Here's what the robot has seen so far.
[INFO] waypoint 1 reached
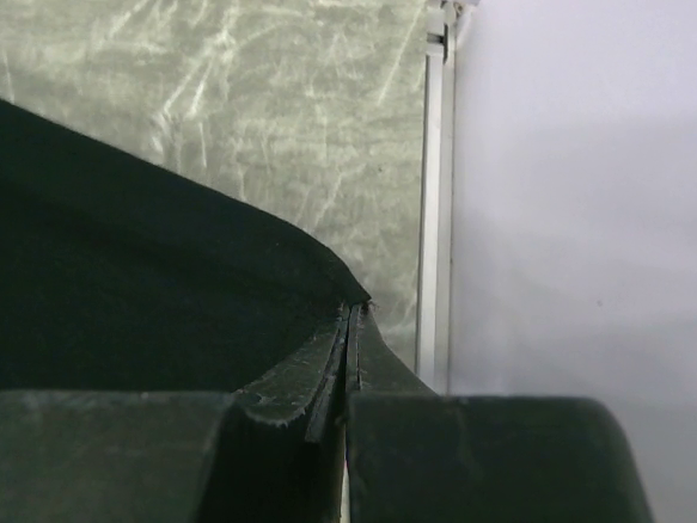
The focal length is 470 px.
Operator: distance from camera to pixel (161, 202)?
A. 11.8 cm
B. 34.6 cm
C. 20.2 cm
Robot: C
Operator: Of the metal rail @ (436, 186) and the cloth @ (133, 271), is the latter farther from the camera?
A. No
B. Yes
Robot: A
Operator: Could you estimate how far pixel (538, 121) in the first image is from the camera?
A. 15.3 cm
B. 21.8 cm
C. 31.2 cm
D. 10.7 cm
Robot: B
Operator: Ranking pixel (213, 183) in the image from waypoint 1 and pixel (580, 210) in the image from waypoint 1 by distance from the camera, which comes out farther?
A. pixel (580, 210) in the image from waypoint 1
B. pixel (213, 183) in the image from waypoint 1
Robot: B
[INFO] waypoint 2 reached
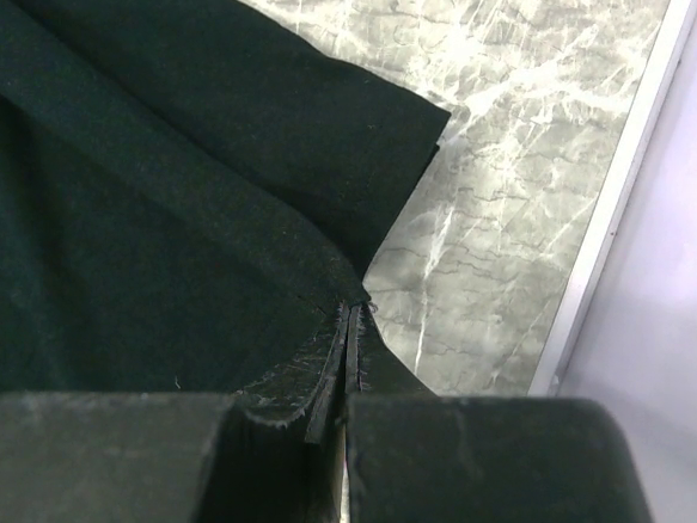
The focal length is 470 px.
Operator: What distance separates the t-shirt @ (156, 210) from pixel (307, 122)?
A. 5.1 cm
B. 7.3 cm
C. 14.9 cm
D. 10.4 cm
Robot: B
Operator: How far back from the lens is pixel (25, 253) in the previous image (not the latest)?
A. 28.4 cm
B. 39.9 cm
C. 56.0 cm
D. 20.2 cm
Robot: D
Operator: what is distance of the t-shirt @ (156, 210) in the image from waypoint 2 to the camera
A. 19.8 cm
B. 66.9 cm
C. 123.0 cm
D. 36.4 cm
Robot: A
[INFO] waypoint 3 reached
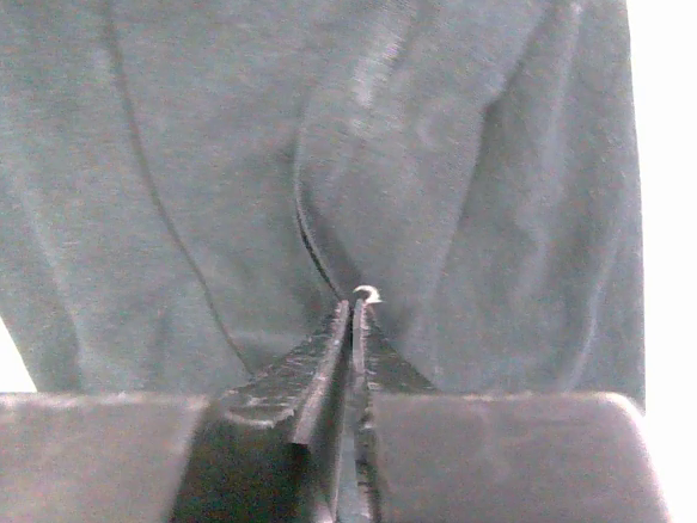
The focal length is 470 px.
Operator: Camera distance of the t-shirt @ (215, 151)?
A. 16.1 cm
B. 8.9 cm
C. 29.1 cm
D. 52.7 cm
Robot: A
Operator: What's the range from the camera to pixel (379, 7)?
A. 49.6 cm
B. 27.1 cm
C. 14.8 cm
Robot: C
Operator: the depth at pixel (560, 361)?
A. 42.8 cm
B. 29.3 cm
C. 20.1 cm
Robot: C
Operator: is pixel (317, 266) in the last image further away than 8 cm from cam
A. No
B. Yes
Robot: B
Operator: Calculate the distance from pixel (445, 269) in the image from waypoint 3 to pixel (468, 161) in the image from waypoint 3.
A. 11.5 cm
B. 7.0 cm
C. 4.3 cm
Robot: C
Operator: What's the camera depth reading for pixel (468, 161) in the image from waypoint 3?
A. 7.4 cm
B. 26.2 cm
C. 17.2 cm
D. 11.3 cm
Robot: C
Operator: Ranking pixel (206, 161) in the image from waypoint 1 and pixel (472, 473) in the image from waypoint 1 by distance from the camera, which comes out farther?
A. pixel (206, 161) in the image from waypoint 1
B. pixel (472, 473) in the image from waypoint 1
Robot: A
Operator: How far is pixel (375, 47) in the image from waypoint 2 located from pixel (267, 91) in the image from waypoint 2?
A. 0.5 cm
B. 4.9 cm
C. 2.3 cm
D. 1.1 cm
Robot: B
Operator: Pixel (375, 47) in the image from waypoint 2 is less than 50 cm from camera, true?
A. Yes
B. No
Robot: A
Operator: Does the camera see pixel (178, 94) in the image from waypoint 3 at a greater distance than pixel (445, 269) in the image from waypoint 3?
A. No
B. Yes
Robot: A
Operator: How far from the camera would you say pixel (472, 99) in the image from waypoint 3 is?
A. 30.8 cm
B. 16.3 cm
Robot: B
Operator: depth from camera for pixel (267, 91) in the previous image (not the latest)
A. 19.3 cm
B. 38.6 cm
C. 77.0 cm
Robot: A
